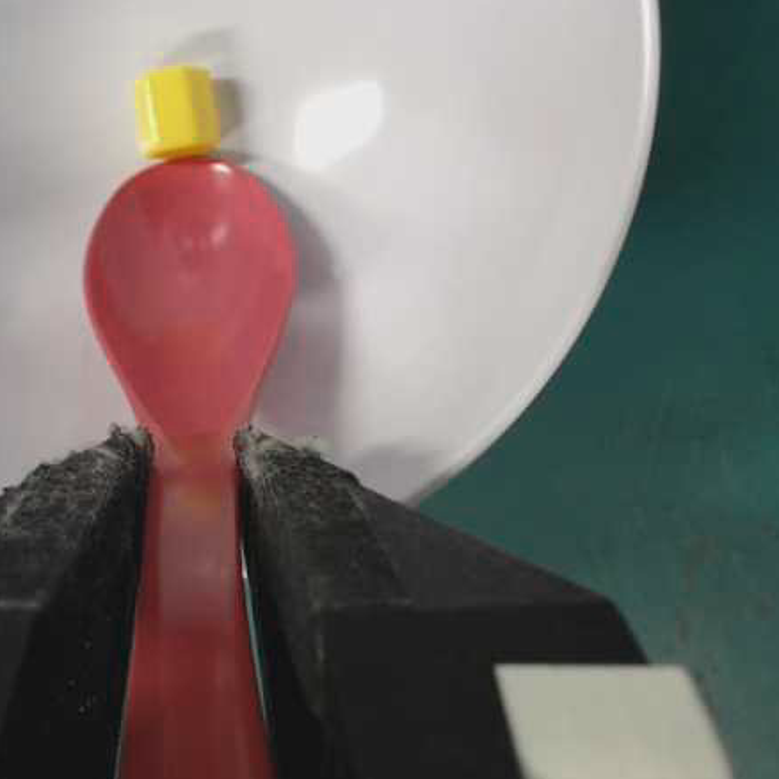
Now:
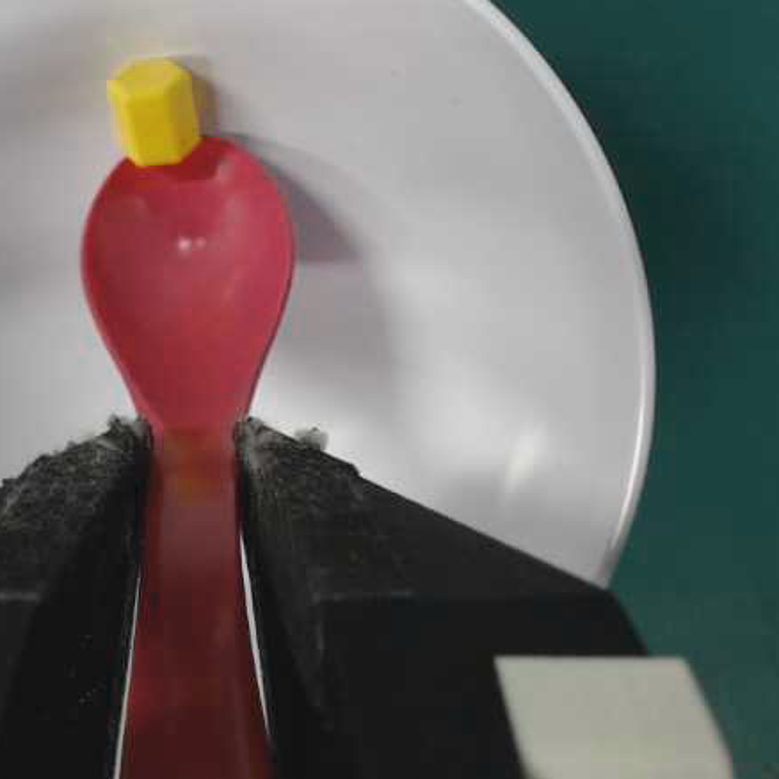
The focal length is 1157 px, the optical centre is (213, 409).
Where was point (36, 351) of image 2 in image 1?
[37, 67]
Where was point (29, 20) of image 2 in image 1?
out of view
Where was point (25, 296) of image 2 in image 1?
[24, 6]
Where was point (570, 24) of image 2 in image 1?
out of view
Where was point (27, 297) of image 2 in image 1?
[26, 8]
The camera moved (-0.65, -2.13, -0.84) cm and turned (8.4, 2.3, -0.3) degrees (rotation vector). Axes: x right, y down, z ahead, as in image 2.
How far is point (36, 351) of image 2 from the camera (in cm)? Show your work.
In image 1: (37, 67)
Lens distortion: small
Without the rotation = (37, 67) rotated by (-8.4, -2.3, 0.3) degrees = (-3, 242)
Disparity in y = 242 − 351 = -109 px
Pixels from centre = 242 − 409 = -167 px
Depth = (focal length × move down − pixels from centre × move ahead) / disparity = (1157 × (-2.13) − (-167) × (-0.84)) / (-109) = (-2464.41 − 140.28) / (-109) = -2604.69 / (-109) = 23.9 cm
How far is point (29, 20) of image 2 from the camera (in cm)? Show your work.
In image 1: out of view, so can't triangulate
Estimated depth ≈ 20.1 cm
